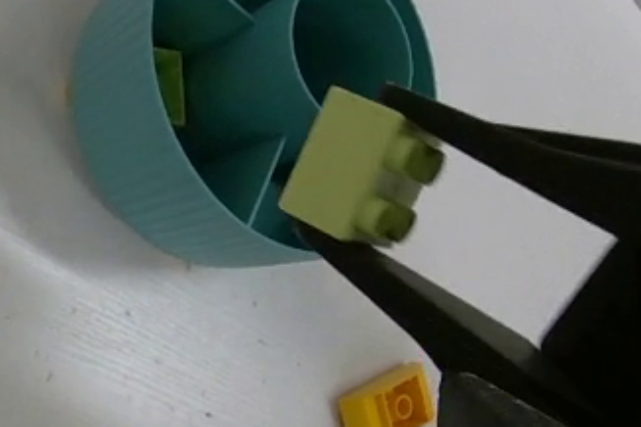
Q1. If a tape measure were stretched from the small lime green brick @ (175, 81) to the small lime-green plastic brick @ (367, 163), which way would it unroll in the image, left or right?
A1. Right.

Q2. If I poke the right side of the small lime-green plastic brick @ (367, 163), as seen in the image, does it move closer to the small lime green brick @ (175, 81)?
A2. Yes.

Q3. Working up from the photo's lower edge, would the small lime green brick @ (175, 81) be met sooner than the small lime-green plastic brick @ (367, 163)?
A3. No.

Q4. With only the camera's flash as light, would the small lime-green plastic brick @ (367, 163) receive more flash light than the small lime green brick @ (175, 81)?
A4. Yes.

